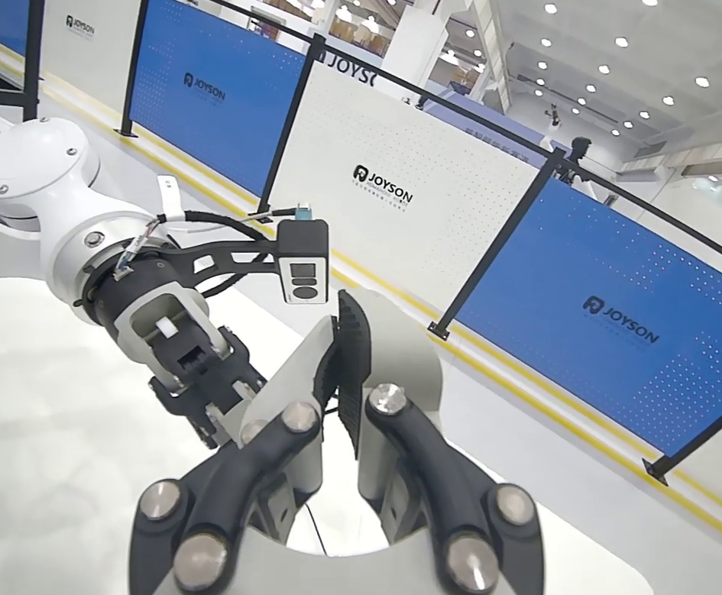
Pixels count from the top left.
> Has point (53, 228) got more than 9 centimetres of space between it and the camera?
yep
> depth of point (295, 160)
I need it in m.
roughly 2.198 metres
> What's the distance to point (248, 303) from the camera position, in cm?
roughly 65.2 centimetres
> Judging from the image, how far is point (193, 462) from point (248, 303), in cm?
roughly 31.2 centimetres
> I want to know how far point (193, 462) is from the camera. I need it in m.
roughly 0.385 metres
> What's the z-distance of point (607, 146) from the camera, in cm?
roughly 662.4 centimetres
